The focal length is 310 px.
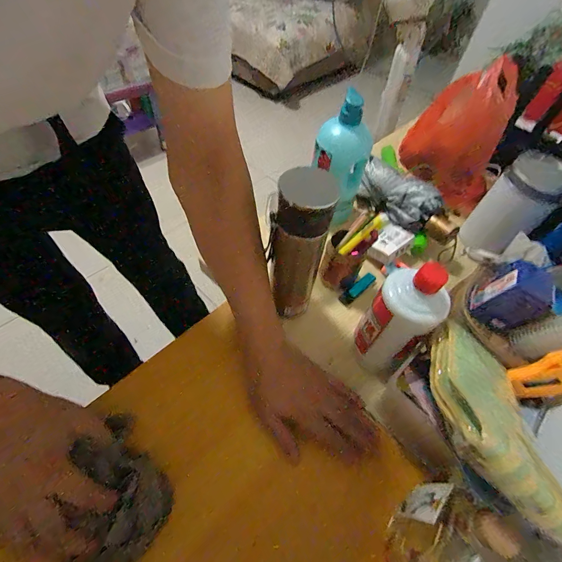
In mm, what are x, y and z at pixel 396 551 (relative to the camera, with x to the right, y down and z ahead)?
(121, 283, 323)

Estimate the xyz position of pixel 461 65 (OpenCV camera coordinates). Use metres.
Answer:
(0.564, -0.673, 0.962)

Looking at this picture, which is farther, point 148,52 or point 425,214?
point 425,214

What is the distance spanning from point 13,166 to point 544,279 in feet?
2.208

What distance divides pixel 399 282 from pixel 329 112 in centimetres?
33.2

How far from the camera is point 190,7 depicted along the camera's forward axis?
0.218m

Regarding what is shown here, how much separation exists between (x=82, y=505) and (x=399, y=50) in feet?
4.692

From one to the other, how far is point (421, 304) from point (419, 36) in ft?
3.610

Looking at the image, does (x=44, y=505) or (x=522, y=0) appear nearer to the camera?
(x=44, y=505)

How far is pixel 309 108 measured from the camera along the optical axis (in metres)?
0.530

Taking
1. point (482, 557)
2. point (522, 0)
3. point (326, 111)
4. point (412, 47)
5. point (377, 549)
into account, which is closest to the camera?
point (482, 557)

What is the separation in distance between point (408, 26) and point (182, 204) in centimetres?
113.2

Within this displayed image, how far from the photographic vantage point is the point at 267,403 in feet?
1.347

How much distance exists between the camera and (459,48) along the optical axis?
96.1 cm

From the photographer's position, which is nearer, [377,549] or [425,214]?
[377,549]

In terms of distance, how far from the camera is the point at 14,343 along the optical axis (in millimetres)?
621

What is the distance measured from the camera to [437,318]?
341 mm

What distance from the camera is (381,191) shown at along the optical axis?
0.607 m

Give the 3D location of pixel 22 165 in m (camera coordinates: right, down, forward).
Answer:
(-0.344, -0.154, 0.410)

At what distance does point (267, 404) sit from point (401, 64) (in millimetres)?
1253

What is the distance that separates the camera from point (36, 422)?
31.8 cm

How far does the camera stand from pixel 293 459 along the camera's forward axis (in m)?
0.387

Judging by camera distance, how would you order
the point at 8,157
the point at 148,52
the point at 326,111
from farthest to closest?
the point at 326,111 → the point at 8,157 → the point at 148,52
